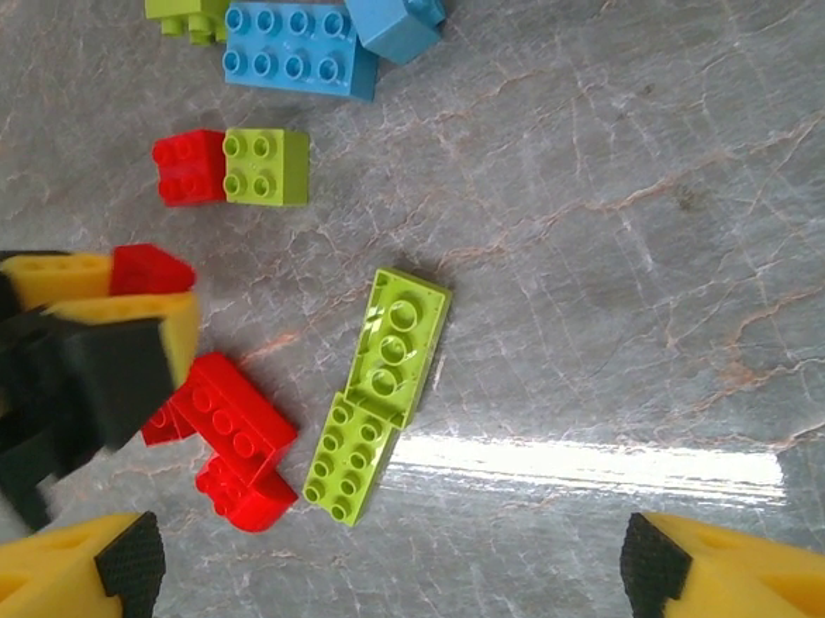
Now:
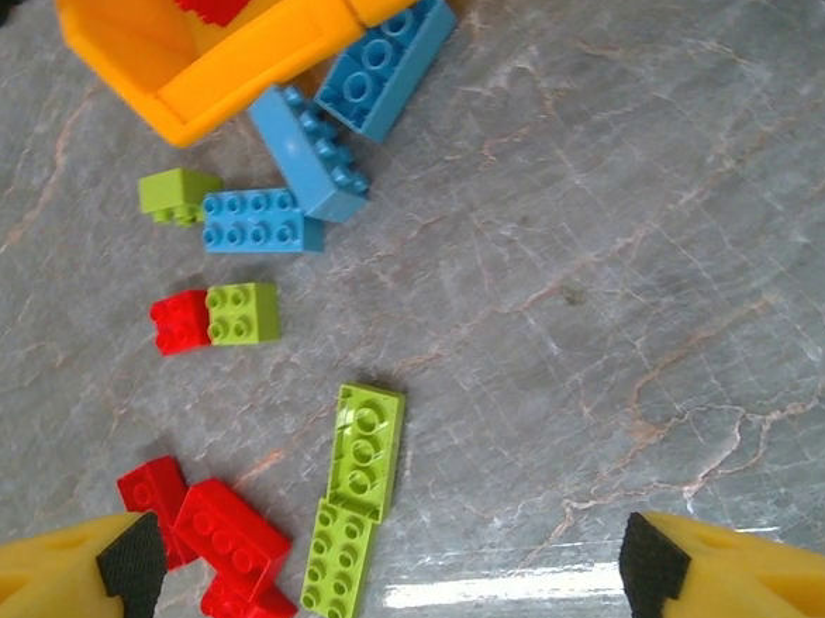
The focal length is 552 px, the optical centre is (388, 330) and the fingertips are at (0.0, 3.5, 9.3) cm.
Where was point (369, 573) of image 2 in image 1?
[381, 475]
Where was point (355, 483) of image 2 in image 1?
[379, 381]
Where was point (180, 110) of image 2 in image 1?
out of view
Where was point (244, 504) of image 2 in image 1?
[249, 384]
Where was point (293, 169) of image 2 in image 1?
out of view
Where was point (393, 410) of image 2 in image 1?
[436, 307]
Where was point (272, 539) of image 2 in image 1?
[277, 427]
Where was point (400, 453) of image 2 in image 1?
[435, 356]
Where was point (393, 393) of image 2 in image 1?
[438, 287]
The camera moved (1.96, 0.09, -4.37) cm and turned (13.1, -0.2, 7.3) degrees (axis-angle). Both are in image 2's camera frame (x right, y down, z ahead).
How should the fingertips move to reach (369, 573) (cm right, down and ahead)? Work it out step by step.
Same point in image 1: (381, 475)
Lens distortion: small
Corrected for the turn = (381, 475) rotated by (-13.1, 0.2, -7.3) degrees = (411, 620)
Disparity in y = 620 - 573 = 47 px
Pixels from centre = 620 - 330 = 290 px
Depth = (focal length * move down - pixels from centre * move ahead) / disparity = (552 * 0.09 - 290 * (-4.37)) / 47 = (49.68 - (-1267.3)) / 47 = 1316.98 / 47 = 28.0 cm
Right of the camera = (x - centre x) * depth / focal length = (369 - 388) * 28.0 / 552 = -1.0 cm
Down from the camera = (y - centre y) * depth / focal length = (573 - 330) * 28.0 / 552 = 12.3 cm
Offset = (right, down, depth) - fingertips = (-1.0, 12.3, 28.0) - (0.0, 3.5, 9.3) = (-1.0, 8.8, 18.7) cm
If I closed now, would that point be between the fingertips? no
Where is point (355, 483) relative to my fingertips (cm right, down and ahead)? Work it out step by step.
Same point in image 1: (379, 381)
Lens distortion: small
Corrected for the turn = (379, 381) rotated by (-13.1, 0.2, -7.3) degrees = (396, 514)
Disparity in x = 396 - 355 = 41 px
Pixels from centre = 396 - 388 = 8 px
Depth = (focal length * move right - pixels from centre * move ahead) / disparity = (552 * 1.96 - 8 * (-4.37)) / 41 = (1081.92 - (-34.96)) / 41 = 1116.88 / 41 = 27.2 cm
Right of the camera = (x - centre x) * depth / focal length = (355 - 388) * 27.2 / 552 = -1.6 cm
Down from the camera = (y - centre y) * depth / focal length = (483 - 330) * 27.2 / 552 = 7.5 cm
Offset = (right, down, depth) - fingertips = (-1.6, 7.5, 27.2) - (0.0, 3.5, 9.3) = (-1.6, 4.0, 17.9) cm
If I closed now, would that point be between the fingertips? no
